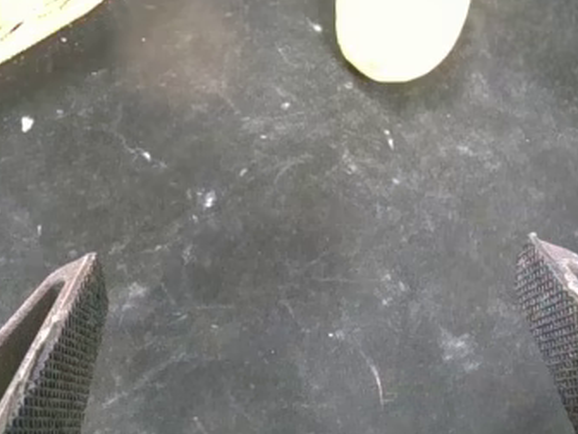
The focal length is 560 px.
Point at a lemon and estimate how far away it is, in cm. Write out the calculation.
Position in the image: (403, 19)
Opposite edges: (336, 29), (461, 29)
Size in the image = 461 - 336 = 125 px
Actual size ~ 6.5 cm
Depth = focal length * actual size / size in the image = 560 * 6.5 / 125 = 29.1 cm
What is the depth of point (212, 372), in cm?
24.3
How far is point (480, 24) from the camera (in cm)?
32.1
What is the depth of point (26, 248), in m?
0.243
